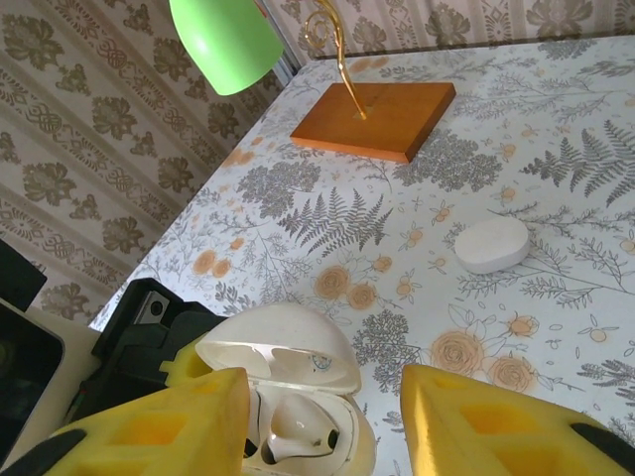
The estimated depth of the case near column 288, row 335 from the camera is 9.2 centimeters.
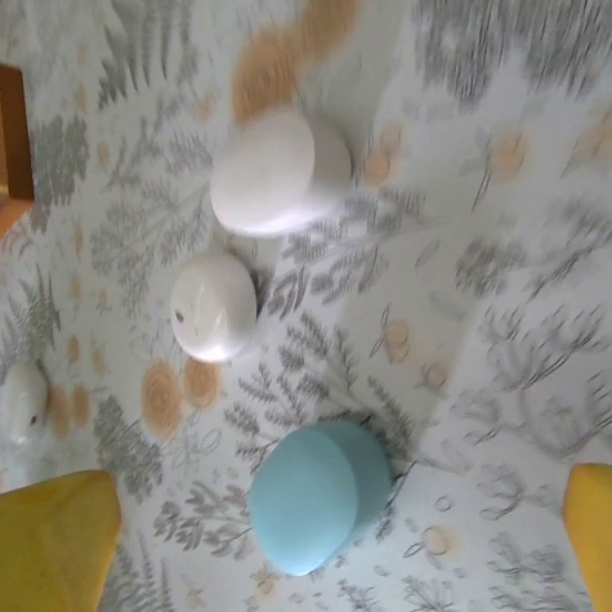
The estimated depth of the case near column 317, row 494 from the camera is 16.3 centimeters.
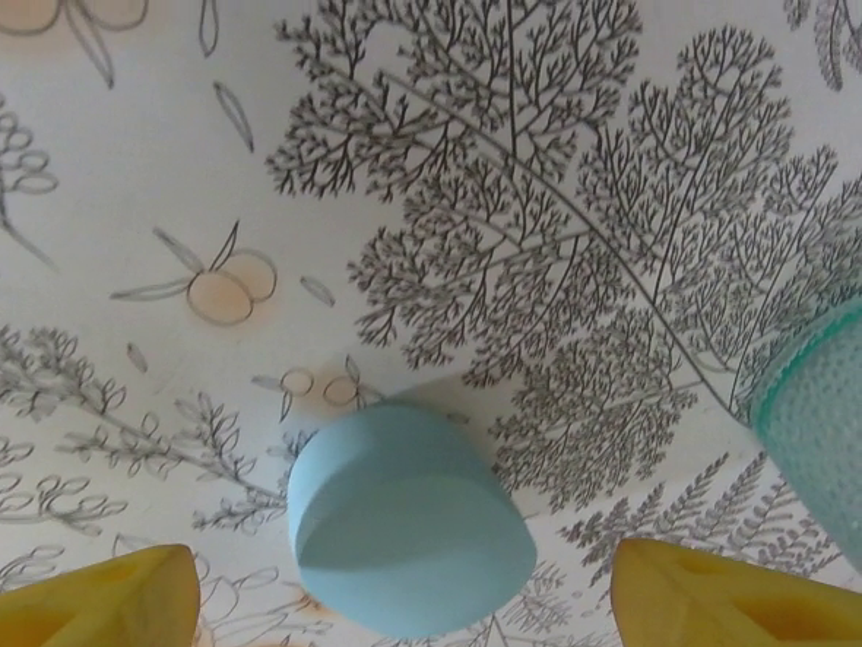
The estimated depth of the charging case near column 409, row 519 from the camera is 10.1 centimeters.
